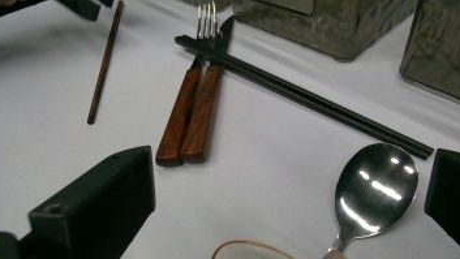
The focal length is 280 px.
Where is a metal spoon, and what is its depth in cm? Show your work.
Position in the image: (378, 178)
Endpoints: (370, 236), (382, 143)
Apparent span = √((382 − 370)² + (236 − 143)²) = 94 px
Real span ≈ 4.7 cm
Depth = focal length × real span ÷ apparent span = 280 × 4.7 ÷ 94 = 14.0 cm
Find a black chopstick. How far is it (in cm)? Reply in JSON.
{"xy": [256, 74], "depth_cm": 22.6}
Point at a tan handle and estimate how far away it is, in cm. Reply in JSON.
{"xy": [167, 156], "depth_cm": 17.6}
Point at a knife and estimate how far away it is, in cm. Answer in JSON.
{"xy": [194, 154], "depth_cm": 17.4}
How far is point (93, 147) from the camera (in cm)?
20.9
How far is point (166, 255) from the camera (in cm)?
14.5
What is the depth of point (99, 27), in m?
0.354
